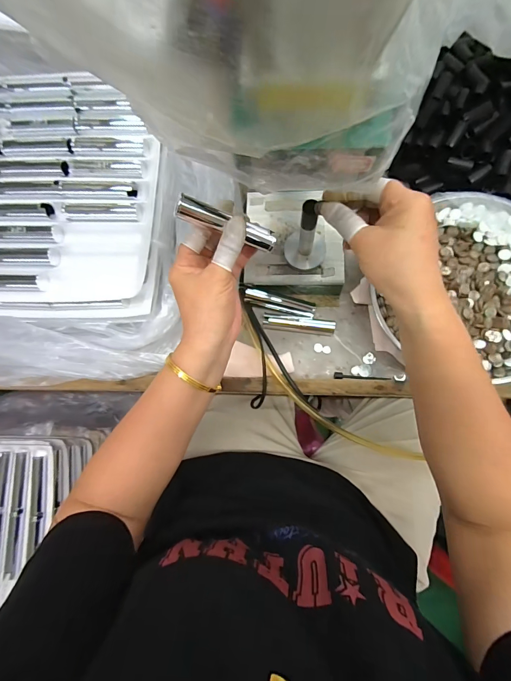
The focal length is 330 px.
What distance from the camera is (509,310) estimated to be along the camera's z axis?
0.38m

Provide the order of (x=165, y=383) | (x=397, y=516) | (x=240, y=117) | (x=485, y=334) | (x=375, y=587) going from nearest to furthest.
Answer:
(x=240, y=117), (x=375, y=587), (x=165, y=383), (x=485, y=334), (x=397, y=516)

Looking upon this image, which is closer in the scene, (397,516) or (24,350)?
(24,350)

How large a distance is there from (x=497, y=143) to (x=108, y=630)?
58.9cm

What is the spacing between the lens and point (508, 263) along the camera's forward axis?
1.291ft

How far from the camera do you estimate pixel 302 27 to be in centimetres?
14.7

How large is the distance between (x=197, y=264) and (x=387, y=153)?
17.2cm

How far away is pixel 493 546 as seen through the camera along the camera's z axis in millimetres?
252

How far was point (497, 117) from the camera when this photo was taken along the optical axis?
1.276 ft

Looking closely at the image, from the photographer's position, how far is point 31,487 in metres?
0.51

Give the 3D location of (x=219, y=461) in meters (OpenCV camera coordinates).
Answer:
(-0.047, 0.160, 0.434)

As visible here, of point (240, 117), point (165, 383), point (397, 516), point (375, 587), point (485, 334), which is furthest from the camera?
point (397, 516)

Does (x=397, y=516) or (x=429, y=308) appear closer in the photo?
(x=429, y=308)

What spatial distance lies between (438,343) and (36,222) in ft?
1.49

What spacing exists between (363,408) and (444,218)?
305 millimetres

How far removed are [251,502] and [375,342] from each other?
24.2cm

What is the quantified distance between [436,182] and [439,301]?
27.3 cm

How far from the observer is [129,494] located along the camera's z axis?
0.31m

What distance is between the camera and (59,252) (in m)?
0.41

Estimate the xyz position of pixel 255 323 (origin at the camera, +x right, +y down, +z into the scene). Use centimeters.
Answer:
(0.0, -2.2, 41.8)

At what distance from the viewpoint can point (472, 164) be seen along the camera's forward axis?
0.40 metres

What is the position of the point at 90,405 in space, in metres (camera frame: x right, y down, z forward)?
(-0.372, 0.147, 0.740)

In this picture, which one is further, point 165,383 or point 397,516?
point 397,516
